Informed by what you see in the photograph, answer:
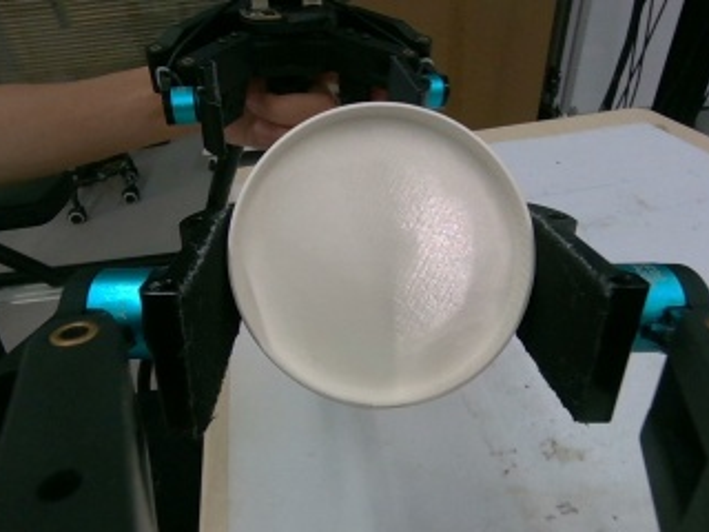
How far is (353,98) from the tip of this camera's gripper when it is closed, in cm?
17.0

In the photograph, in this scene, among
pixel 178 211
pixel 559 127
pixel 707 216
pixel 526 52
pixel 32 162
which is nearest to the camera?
pixel 32 162

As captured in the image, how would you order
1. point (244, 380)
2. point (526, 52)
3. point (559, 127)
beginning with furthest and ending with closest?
1. point (526, 52)
2. point (559, 127)
3. point (244, 380)

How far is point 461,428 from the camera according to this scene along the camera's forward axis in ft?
0.89

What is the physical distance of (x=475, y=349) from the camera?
0.305ft

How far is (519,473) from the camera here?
24.9 centimetres

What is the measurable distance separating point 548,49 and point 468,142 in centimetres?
228.3

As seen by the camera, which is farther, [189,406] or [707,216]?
[707,216]

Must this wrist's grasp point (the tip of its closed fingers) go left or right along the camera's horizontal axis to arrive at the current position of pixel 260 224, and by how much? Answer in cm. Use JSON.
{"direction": "left", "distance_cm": 2.3}

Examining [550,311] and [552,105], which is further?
[552,105]

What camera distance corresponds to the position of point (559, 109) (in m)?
2.10

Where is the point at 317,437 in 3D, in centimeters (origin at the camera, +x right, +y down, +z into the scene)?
(-2.1, 9.8, 27.3)

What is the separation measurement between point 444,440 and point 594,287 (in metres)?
0.21

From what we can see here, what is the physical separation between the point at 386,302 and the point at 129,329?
0.155 ft

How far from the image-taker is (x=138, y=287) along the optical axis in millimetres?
82

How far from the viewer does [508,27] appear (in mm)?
1961

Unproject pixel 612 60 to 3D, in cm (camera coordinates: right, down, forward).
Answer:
(107.5, -85.6, 204.2)

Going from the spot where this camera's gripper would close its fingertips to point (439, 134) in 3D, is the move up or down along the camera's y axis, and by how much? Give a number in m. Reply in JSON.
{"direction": "up", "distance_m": 0.033}

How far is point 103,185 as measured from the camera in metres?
2.11

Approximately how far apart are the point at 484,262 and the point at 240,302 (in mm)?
48

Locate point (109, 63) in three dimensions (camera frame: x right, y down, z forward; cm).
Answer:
(-102.1, -84.6, 195.2)

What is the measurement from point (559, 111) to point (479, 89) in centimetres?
36.0

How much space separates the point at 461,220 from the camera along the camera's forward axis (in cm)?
9.8

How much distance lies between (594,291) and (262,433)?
24.0 cm

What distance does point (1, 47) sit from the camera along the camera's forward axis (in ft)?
5.92

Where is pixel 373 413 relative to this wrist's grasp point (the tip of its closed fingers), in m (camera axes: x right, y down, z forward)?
(0.007, 0.081, 0.172)
